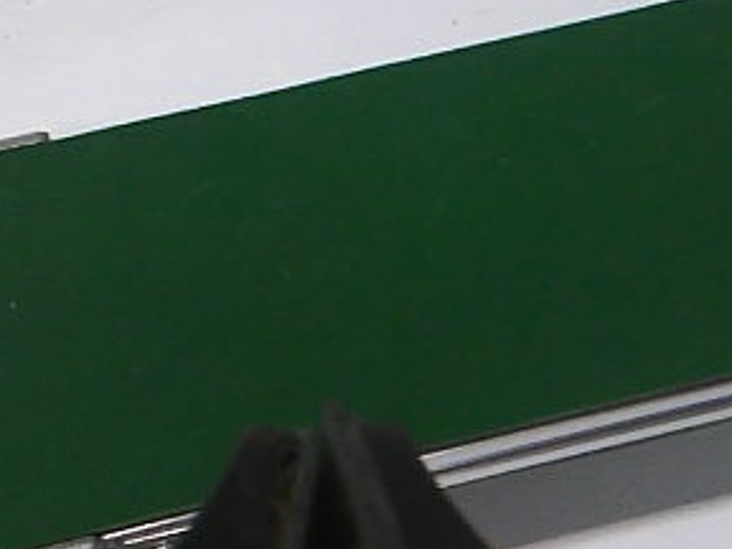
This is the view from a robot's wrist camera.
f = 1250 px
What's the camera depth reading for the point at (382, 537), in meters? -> 0.090 meters
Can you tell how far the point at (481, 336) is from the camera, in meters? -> 0.364 meters
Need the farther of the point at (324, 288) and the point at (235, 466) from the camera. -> the point at (324, 288)
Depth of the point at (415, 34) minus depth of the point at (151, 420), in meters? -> 0.192 meters
